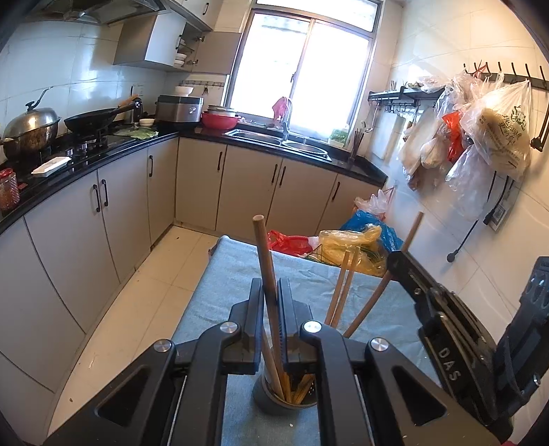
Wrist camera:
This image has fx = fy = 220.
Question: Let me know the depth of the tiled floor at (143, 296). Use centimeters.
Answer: 100.5 centimeters

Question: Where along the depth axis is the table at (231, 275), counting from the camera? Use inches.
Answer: 16.5 inches

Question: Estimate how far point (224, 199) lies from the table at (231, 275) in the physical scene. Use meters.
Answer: 1.129 meters

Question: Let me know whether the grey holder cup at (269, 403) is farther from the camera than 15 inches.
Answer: no

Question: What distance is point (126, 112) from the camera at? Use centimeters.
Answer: 114.1 centimeters

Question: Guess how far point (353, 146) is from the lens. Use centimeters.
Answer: 165.6 centimeters

